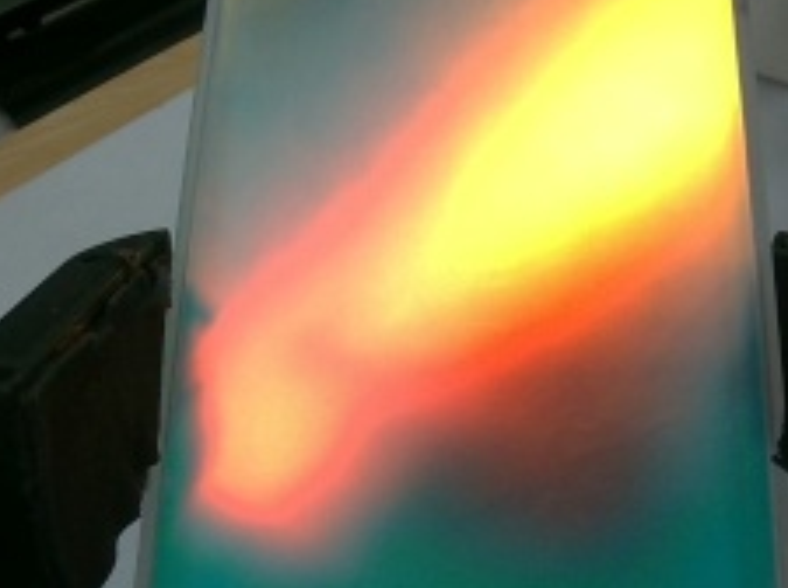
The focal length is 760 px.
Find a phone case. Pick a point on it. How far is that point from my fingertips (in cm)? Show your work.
Where the fingertips would meet: pixel (464, 296), depth ~ 11.2 cm
Phone case: pixel (464, 474), depth ~ 7.9 cm
Ahead = object depth - fingertip depth = 7.9 - 11.2 = -3.3 cm
Right of the fingertips ~ -0.3 cm
Down from the fingertips ~ 1.7 cm
Distance = sqrt(ahead**2 + right**2 + down**2) = sqrt((-3.3)**2 + (-0.3)**2 + 1.7**2) = 3.7 cm
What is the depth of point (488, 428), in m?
0.080
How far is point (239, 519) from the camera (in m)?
0.079
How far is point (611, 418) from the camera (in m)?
0.080
